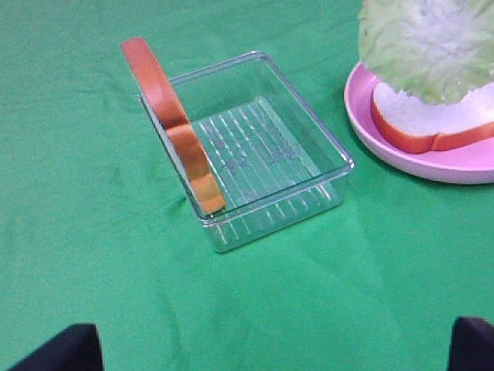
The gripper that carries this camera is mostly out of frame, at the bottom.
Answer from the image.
- the bread slice at (416, 126) horizontal offset from tool tip: Right 13.4 centimetres.
- the lettuce horizontal offset from tool tip: Right 12.8 centimetres.
- remaining stroke from fingertips to the bread slice at (416, 126): 38.4 centimetres.
- gripper advance to level with the lettuce: 33.0 centimetres.
